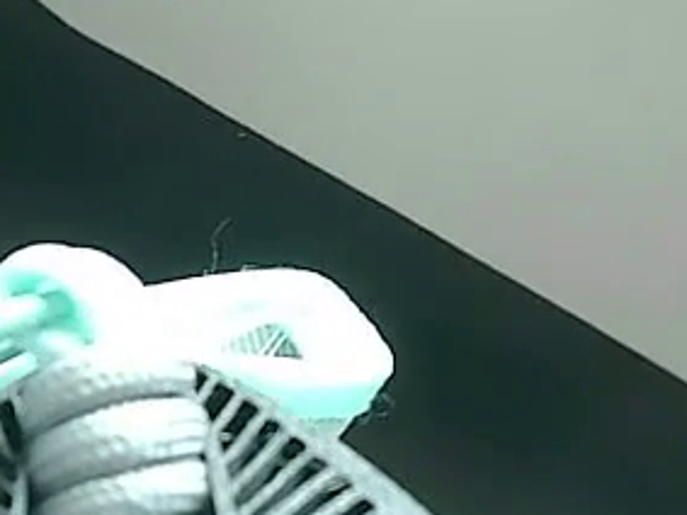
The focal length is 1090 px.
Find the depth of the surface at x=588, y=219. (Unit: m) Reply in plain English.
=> Along the camera's viewing axis, the surface at x=588, y=219 is 0.468 metres out.
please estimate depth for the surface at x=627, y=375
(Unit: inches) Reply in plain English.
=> The surface at x=627, y=375 has a depth from the camera of 20.1 inches.
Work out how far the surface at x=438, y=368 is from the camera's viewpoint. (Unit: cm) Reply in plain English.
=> The camera sees the surface at x=438, y=368 at a depth of 48.5 centimetres.
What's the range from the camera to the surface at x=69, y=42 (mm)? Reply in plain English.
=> The surface at x=69, y=42 is at a depth of 541 millimetres.
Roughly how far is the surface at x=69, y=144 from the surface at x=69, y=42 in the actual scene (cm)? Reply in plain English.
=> The 3D distance between the surface at x=69, y=144 and the surface at x=69, y=42 comes to 6.9 centimetres.
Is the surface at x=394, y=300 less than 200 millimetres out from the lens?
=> no
